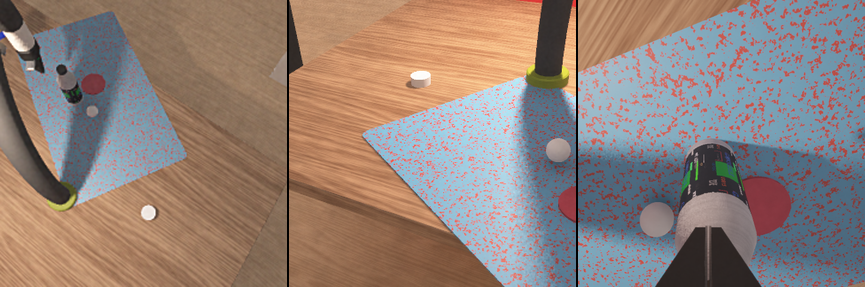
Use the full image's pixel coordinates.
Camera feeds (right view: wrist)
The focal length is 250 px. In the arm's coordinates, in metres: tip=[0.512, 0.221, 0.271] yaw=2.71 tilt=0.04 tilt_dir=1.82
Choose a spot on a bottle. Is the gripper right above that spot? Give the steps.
Bottle: at (715, 198)
Going straight down, the gripper lands at: (704, 118)
Error right in the picture: about 0.006 m
Error up in the picture: about -0.023 m
Picture right, in the arm's axes = (cos(yaw), sin(yaw)) = (cos(2.71), sin(2.71)) = (-0.908, 0.418)
Picture up, in the arm's axes = (-sin(yaw), cos(yaw)) = (-0.418, -0.908)
Move = error right * picture right + error up * picture up = 0.006 * (-0.908, 0.418) + (-0.023) * (-0.418, -0.908) = (0.004, 0.023) m
Goal = tip + move = (0.512, 0.221) + (0.004, 0.023) = (0.516, 0.244) m
Length of the move = sqrt(0.004^2 + 0.023^2) = 0.023 m
Lined up (within 0.02 m)? 0.023 >= 0.02, so no
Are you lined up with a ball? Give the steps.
Ball: at (656, 219)
Going straight down, the gripper lands at: (704, 118)
Error right in the picture: about -0.055 m
Error up in the picture: about -0.106 m
Picture right, in the arm's axes = (cos(yaw), sin(yaw)) = (cos(2.71), sin(2.71)) = (-0.908, 0.418)
Picture up, in the arm's axes = (-sin(yaw), cos(yaw)) = (-0.418, -0.908)
Move = error right * picture right + error up * picture up = -0.055 * (-0.908, 0.418) + (-0.106) * (-0.418, -0.908) = (0.094, 0.073) m
Goal = tip + move = (0.512, 0.221) + (0.094, 0.073) = (0.606, 0.294) m
Length of the move = sqrt(0.094^2 + 0.073^2) = 0.119 m
Lined up (within 0.02 m)? 0.119 >= 0.02, so no
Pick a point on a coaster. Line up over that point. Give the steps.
Coaster: at (767, 203)
Going straight down, the gripper lands at: (704, 118)
Error right in the picture: about 0.077 m
Error up in the picture: about -0.110 m
Picture right, in the arm's axes = (cos(yaw), sin(yaw)) = (cos(2.71), sin(2.71)) = (-0.908, 0.418)
Picture up, in the arm's axes = (-sin(yaw), cos(yaw)) = (-0.418, -0.908)
Move = error right * picture right + error up * picture up = 0.077 * (-0.908, 0.418) + (-0.110) * (-0.418, -0.908) = (-0.024, 0.132) m
Goal = tip + move = (0.512, 0.221) + (-0.024, 0.132) = (0.488, 0.353) m
Length of the move = sqrt((-0.024)^2 + 0.132^2) = 0.134 m
Lined up before moving (within 0.02 m)? 0.134 >= 0.02, so no
